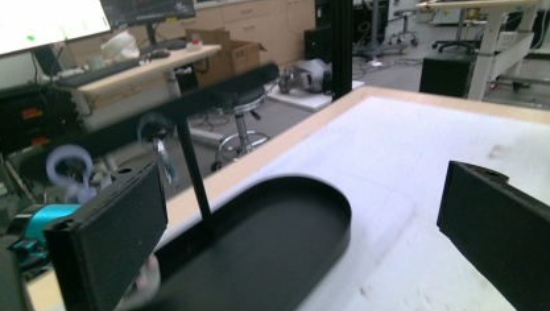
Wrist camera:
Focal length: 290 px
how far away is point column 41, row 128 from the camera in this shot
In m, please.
2.14 m

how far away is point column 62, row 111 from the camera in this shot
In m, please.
2.19 m

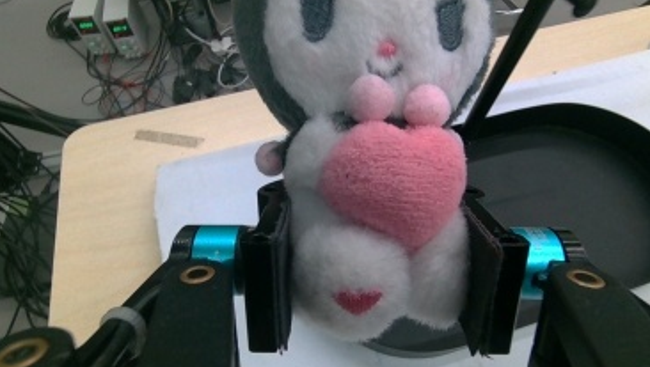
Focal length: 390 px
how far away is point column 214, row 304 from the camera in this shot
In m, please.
0.06 m

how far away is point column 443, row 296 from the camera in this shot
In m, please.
0.08 m

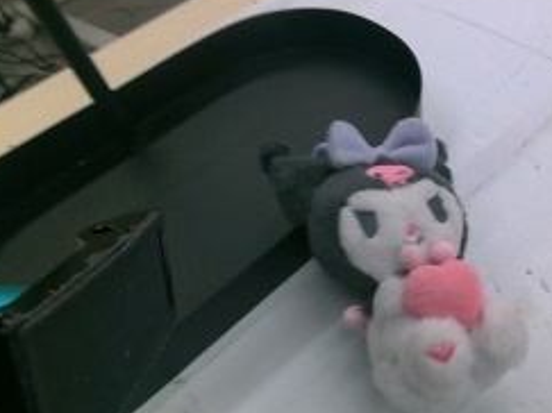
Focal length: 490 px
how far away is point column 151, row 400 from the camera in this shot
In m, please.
0.22 m

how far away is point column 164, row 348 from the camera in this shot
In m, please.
0.20 m

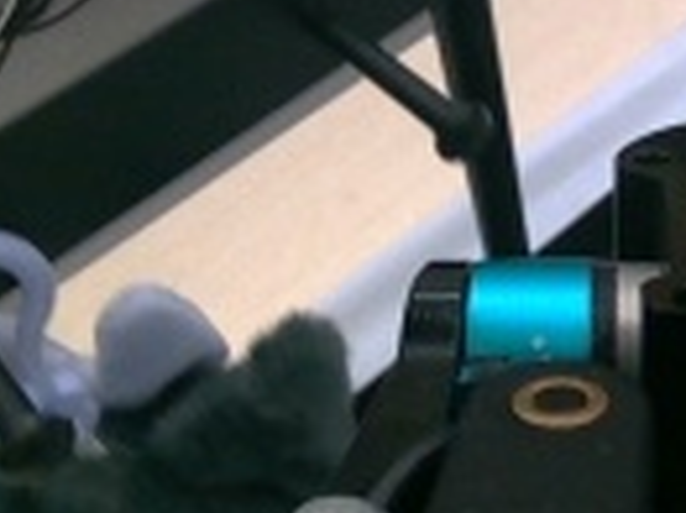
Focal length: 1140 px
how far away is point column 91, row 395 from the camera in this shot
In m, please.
0.20 m

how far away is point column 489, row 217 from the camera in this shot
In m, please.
0.27 m

